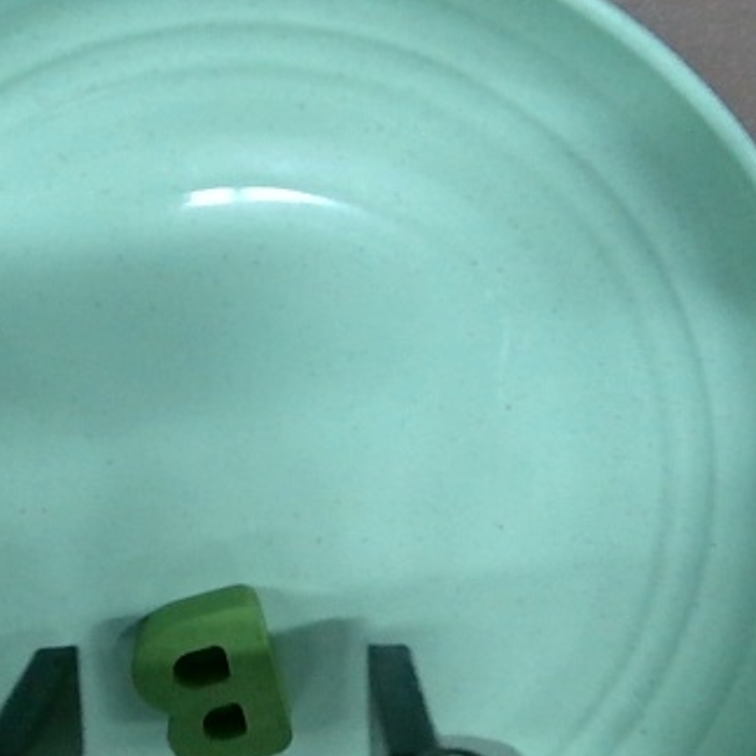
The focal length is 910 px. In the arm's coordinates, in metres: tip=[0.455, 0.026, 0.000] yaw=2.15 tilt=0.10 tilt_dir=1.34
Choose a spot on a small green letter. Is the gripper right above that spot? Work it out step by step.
Small green letter: pixel (206, 666)
Spot straight below the gripper: (221, 689)
Gap right in the picture ~ -0.003 m
Gap up in the picture ~ 0.007 m
Picture right, in the arm's axes = (cos(yaw), sin(yaw)) = (cos(2.15), sin(2.15)) = (-0.547, 0.837)
Picture up, in the arm's axes = (-sin(yaw), cos(yaw)) = (-0.837, -0.547)
Move = gap right * picture right + gap up * picture up = -0.003 * (-0.547, 0.837) + 0.007 * (-0.837, -0.547) = (-0.004, -0.006) m
Goal = tip + move = (0.455, 0.026) + (-0.004, -0.006) = (0.451, 0.020) m
Length of the move = sqrt((-0.004)**2 + (-0.006)**2) = 0.007 m
Lined up (within 0.02 m)? 0.007 < 0.02, so yes
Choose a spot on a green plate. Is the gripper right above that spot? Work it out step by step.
Green plate: pixel (271, 241)
Spot straight below the gripper: (221, 689)
Gap right in the picture ~ 0.011 m
Gap up in the picture ~ 0.080 m
Picture right, in the arm's axes = (cos(yaw), sin(yaw)) = (cos(2.15), sin(2.15)) = (-0.547, 0.837)
Picture up, in the arm's axes = (-sin(yaw), cos(yaw)) = (-0.837, -0.547)
Move = gap right * picture right + gap up * picture up = 0.011 * (-0.547, 0.837) + 0.080 * (-0.837, -0.547) = (-0.073, -0.035) m
Goal = tip + move = (0.455, 0.026) + (-0.073, -0.035) = (0.382, -0.009) m
Length of the move = sqrt((-0.073)**2 + (-0.035)**2) = 0.081 m
Lined up (within 0.02 m)? 0.081 >= 0.02, so no
